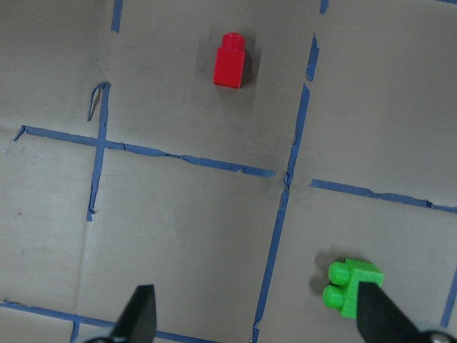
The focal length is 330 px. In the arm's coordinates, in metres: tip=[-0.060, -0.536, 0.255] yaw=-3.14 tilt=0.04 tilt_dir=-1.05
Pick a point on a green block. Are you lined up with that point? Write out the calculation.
Green block: at (340, 294)
Spot straight below the gripper: (244, 202)
Offset right in the picture ≈ 0.114 m
Offset up in the picture ≈ -0.112 m
Picture right, in the arm's axes = (cos(yaw), sin(yaw)) = (cos(-3.14), sin(-3.14)) = (-1.000, -0.002)
Picture up, in the arm's axes = (-sin(yaw), cos(yaw)) = (0.002, -1.000)
Move = offset right * picture right + offset up * picture up = 0.114 * (-1.000, -0.002) + (-0.112) * (0.002, -1.000) = (-0.114, 0.112) m
Target = tip + move = (-0.060, -0.536) + (-0.114, 0.112) = (-0.174, -0.424) m
Length of the move = sqrt((-0.114)^2 + 0.112^2) = 0.160 m
Lined up (within 0.02 m)? 0.160 >= 0.02, so no
